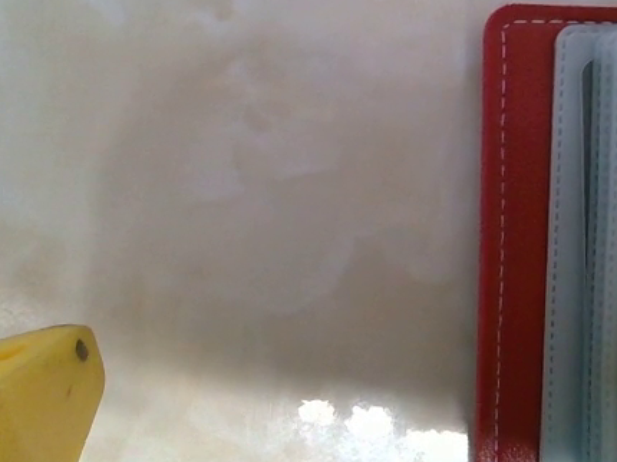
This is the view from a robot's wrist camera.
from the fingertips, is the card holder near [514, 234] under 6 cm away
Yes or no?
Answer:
yes
